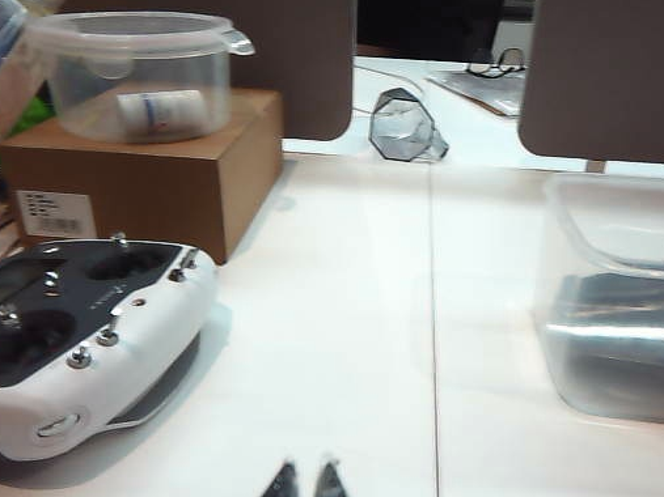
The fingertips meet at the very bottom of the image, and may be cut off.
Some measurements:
Q: In which direction and by how much should the end effector translate sideways to align with the box @ column 655, row 293? A rough figure will do. Don't use digits.
A: Right: six inches
